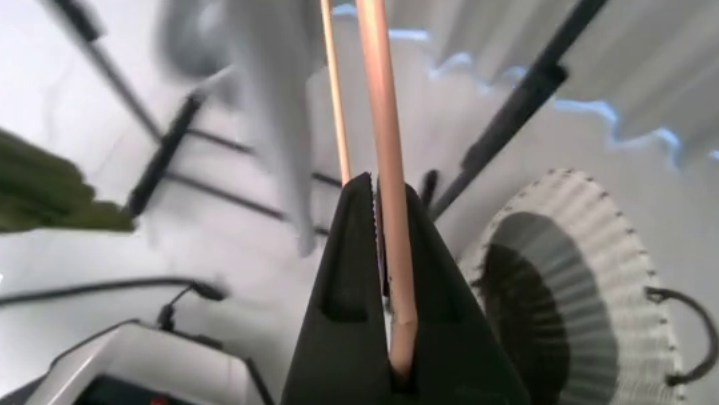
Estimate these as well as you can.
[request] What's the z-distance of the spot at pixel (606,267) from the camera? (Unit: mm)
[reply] 837 mm.
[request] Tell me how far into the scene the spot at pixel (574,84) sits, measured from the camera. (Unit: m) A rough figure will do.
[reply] 1.31 m.
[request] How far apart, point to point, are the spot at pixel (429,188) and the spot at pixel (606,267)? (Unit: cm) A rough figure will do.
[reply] 50 cm.
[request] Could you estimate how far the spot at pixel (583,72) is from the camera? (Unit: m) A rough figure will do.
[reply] 1.25 m.
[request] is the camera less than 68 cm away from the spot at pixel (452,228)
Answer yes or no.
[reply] No.
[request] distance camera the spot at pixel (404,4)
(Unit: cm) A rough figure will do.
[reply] 128 cm.
